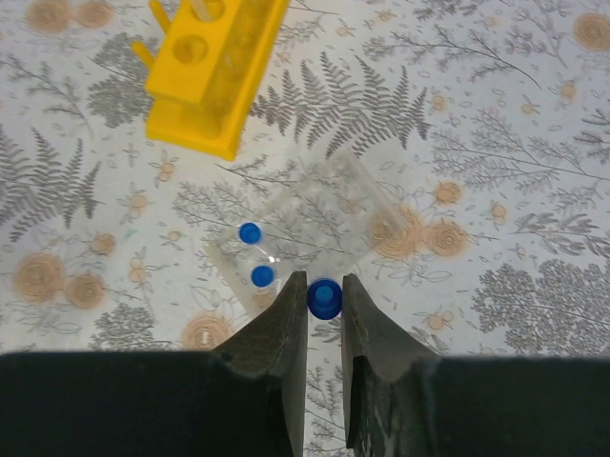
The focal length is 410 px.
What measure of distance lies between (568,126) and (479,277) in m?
0.157

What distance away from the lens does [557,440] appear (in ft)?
0.093

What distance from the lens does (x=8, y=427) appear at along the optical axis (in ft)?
0.103

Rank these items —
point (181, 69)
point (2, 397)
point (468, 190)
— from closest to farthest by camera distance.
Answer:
point (2, 397), point (181, 69), point (468, 190)

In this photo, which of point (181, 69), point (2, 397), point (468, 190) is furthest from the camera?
point (468, 190)

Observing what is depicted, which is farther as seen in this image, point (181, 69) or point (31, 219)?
point (31, 219)

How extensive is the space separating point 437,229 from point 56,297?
31.0 centimetres

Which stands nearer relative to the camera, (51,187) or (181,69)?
(181,69)

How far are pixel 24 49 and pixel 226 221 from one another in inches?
9.60

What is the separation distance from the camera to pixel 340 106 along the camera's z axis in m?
0.357

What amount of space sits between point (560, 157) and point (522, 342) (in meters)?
0.160

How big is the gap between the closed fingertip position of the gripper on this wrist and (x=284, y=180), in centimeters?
20.8

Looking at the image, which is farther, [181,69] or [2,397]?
[181,69]

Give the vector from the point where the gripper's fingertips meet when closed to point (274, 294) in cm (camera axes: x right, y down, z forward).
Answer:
(-3.2, 3.3, 18.0)

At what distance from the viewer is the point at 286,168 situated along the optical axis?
34.8 centimetres

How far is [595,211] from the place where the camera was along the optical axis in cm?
33.0

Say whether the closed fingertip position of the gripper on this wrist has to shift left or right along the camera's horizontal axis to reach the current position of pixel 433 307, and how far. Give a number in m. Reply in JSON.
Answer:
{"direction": "right", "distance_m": 0.094}

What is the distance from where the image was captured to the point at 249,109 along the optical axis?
358mm

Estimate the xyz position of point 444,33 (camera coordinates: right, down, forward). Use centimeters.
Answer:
(12.6, -17.6, 36.6)

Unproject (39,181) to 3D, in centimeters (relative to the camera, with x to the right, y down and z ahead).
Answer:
(-22.2, -3.9, 35.5)

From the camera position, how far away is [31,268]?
0.342 meters

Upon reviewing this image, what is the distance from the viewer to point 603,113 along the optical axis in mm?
346

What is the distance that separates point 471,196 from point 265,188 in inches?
6.76

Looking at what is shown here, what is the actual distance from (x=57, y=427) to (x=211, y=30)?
0.283m

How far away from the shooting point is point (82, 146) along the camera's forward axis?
360 mm

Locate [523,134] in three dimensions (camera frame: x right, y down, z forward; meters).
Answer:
(0.189, -0.081, 0.345)

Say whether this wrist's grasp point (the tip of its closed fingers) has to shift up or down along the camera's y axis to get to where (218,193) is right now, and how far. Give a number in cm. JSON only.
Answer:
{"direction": "up", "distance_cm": 4.9}
